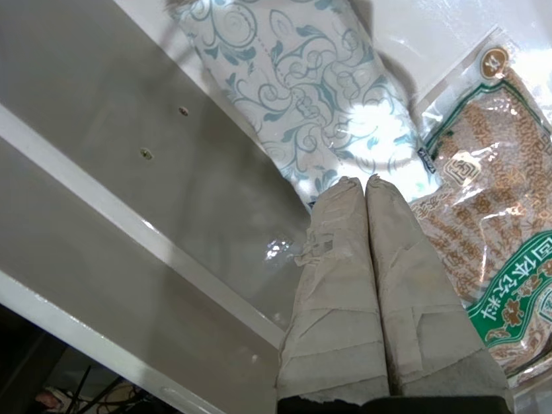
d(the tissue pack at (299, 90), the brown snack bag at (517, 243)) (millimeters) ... 200
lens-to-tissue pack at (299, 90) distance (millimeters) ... 285
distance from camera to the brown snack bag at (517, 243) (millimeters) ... 305
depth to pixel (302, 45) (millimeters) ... 267
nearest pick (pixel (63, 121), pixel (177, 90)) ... pixel (63, 121)
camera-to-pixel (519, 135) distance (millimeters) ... 280
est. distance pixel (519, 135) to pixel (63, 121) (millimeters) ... 281
